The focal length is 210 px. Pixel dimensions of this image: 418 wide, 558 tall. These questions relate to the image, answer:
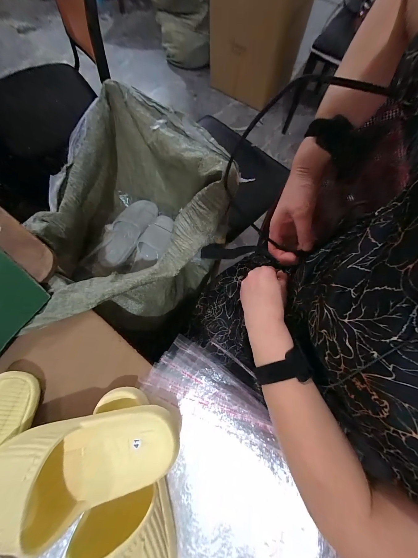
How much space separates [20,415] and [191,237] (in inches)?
15.96

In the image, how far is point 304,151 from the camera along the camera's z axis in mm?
297

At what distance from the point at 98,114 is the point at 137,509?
2.591ft

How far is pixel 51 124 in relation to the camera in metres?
1.08

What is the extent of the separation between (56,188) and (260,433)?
2.224 feet

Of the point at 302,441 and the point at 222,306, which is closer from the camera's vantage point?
the point at 302,441

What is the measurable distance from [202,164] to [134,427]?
1.541 ft

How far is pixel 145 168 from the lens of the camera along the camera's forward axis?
694mm

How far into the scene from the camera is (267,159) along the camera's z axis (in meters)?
0.83

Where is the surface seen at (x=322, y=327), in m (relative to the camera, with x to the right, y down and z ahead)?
(0.107, 0.046, 0.193)

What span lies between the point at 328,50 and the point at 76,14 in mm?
1326

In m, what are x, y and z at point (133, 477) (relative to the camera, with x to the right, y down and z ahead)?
(-0.096, 0.251, 0.260)

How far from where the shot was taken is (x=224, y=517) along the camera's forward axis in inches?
10.95

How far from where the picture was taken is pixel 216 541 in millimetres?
270

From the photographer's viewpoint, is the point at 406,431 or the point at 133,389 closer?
the point at 406,431

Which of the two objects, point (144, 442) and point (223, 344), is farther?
point (223, 344)

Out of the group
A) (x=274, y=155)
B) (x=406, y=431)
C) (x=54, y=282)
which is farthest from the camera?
(x=274, y=155)

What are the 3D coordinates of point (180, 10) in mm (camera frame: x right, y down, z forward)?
(-222, -2092, 1599)

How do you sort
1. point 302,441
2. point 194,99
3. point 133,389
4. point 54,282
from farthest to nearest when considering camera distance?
1. point 194,99
2. point 54,282
3. point 133,389
4. point 302,441

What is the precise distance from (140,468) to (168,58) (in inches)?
109.15

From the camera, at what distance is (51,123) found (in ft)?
3.53

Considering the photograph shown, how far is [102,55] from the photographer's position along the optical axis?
2.272ft

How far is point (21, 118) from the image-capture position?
102.5cm
